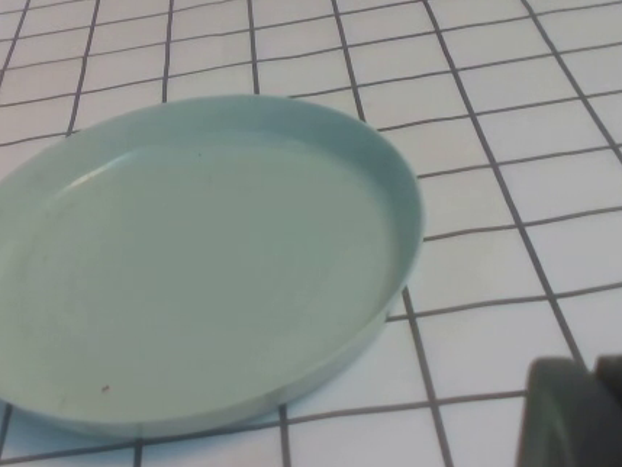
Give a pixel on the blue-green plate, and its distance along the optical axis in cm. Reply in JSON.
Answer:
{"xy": [16, 361], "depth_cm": 33.5}

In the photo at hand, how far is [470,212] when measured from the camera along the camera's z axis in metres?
0.381

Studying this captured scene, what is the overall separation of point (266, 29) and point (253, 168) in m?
0.148

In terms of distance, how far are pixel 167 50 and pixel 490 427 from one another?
32.2 cm

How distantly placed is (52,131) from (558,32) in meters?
0.276

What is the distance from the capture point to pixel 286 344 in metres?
0.327

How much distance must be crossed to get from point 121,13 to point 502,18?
0.238 meters

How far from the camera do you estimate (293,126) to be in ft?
1.382

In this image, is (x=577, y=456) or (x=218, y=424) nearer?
(x=577, y=456)

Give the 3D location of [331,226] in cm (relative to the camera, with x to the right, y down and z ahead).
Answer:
(0.9, -0.3, 37.4)

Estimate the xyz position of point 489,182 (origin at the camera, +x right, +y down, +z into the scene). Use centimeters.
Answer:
(7.8, -2.3, 39.5)

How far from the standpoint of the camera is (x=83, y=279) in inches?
14.47

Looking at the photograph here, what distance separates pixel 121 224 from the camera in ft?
1.288

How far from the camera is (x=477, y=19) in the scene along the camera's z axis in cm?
50.9

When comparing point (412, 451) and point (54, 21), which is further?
point (54, 21)

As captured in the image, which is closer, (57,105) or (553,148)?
(553,148)

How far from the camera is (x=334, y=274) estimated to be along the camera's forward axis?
13.86 inches

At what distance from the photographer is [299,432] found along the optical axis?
300mm
